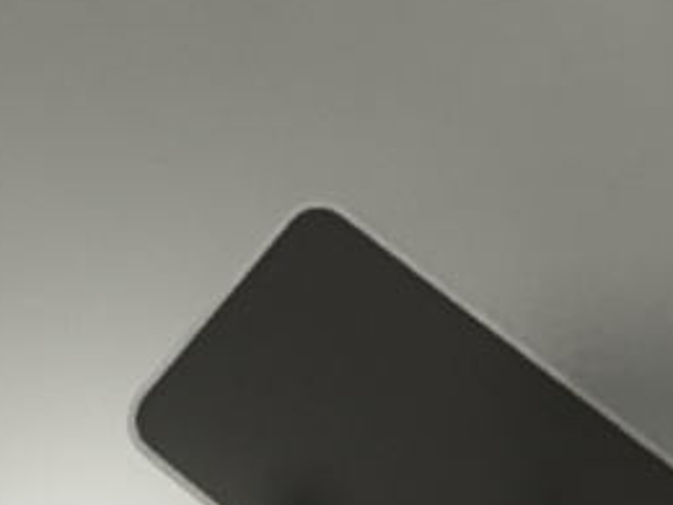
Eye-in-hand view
| the phone at pixel column 495, row 446 camera distance | 24.0 centimetres |
| point column 399, row 60 camera distance | 27.2 centimetres |
| point column 257, row 426 camera distance | 24.1 centimetres |
| point column 368, row 135 camera distance | 26.7 centimetres |
| point column 609, row 330 camera distance | 25.5 centimetres |
| point column 117, row 446 camera distance | 24.9 centimetres |
